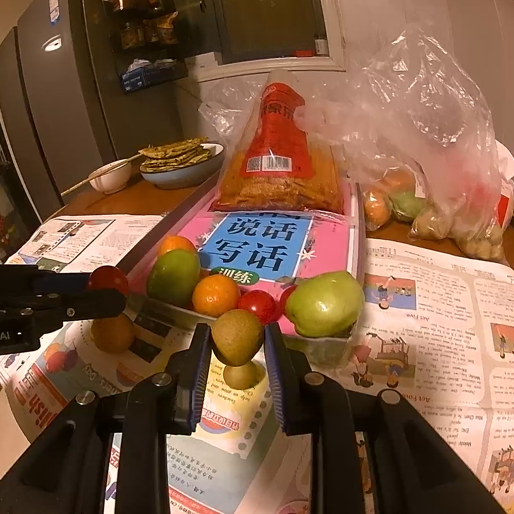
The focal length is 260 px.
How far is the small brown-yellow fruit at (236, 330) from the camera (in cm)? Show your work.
Physical size ~ 2.6 cm
Edge pixels: (234, 309), (241, 365)
Size in the image = sqrt((241 - 234)**2 + (365 - 309)**2) = 56 px
Depth = focal length * physical size / size in the image = 260 * 2.6 / 56 = 12.1 cm
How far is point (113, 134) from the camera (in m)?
0.86
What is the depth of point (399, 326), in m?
0.18
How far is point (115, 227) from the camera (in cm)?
39.6
